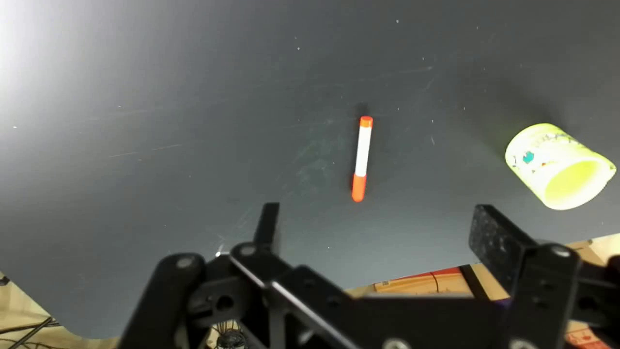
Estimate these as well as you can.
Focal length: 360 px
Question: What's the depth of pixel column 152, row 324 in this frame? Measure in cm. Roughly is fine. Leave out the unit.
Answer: 8

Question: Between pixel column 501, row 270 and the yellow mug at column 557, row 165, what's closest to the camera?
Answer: pixel column 501, row 270

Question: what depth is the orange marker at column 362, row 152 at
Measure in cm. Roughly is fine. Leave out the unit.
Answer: 50

